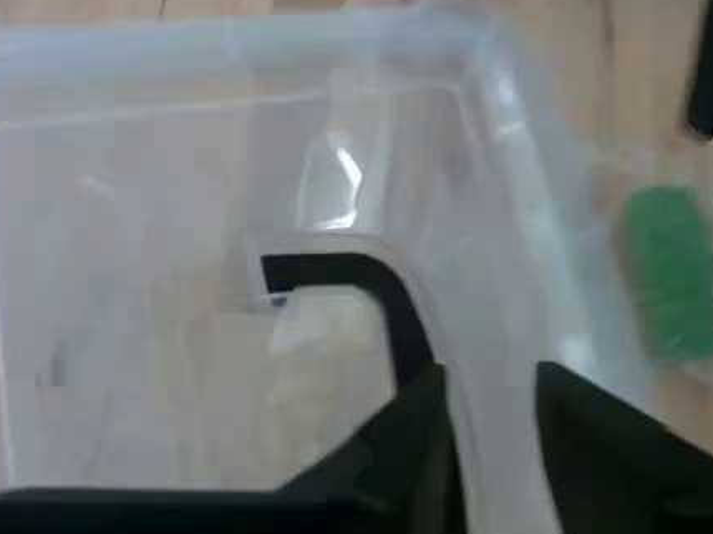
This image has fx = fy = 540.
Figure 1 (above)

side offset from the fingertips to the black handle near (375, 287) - left by 4.5 cm
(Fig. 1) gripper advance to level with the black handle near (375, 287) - 19.1 cm
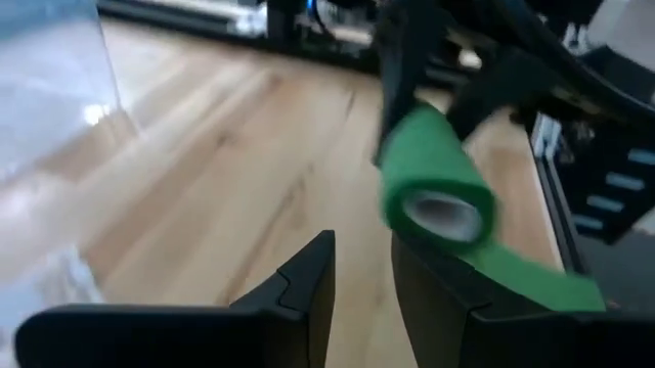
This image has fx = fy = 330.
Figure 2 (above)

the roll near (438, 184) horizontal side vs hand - right
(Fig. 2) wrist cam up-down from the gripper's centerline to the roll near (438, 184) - up by 1.9 cm
